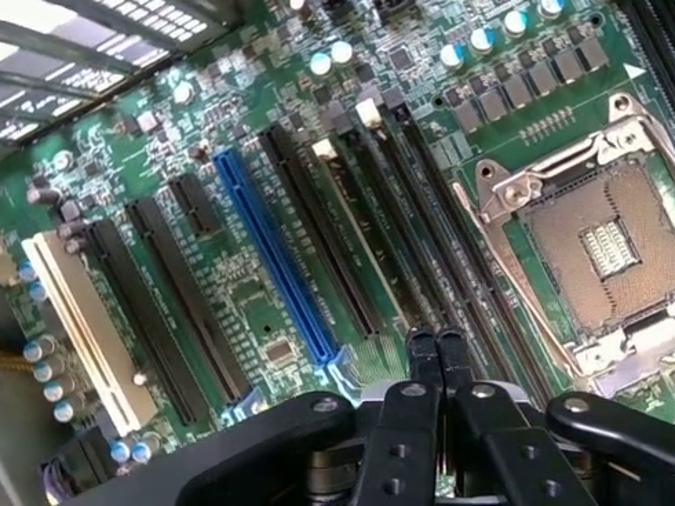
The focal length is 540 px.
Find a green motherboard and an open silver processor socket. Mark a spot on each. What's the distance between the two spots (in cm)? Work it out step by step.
Green motherboard: pixel (533, 37), depth ≈ 20.5 cm
Open silver processor socket: pixel (617, 250), depth ≈ 20.6 cm
Offset in the image plane ≈ 8.7 cm
Depth offset = 20.6 - 20.5 = 0.1 cm
Total distance = √(offset in the image plane² + depth offset²) = √(8.7² + 0.1²) = 8.7 cm
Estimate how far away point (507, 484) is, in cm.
7.7
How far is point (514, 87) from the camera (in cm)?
20.0
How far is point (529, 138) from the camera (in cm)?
20.6
